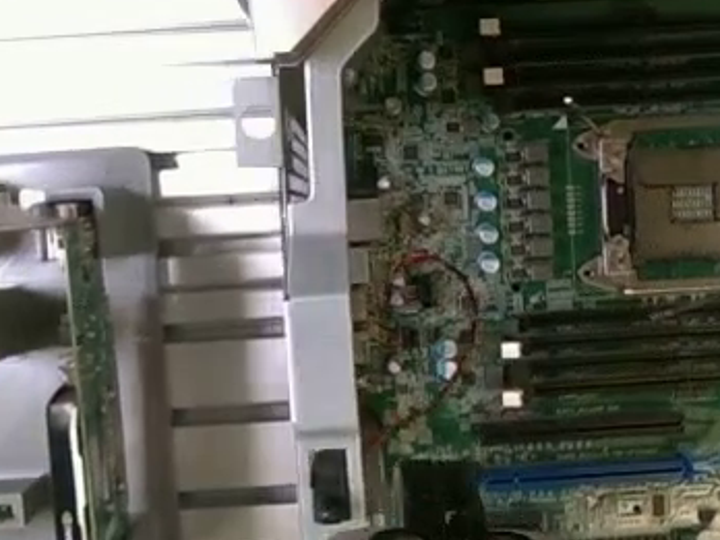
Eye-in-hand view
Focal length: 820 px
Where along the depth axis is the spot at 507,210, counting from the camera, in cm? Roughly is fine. 36 centimetres
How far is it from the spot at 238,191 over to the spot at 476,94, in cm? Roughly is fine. 12 centimetres
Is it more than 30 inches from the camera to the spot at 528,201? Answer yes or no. No
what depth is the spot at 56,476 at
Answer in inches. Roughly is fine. 12 inches
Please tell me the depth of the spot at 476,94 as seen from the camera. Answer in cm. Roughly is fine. 35 centimetres
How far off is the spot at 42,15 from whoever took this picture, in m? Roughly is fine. 0.37 metres
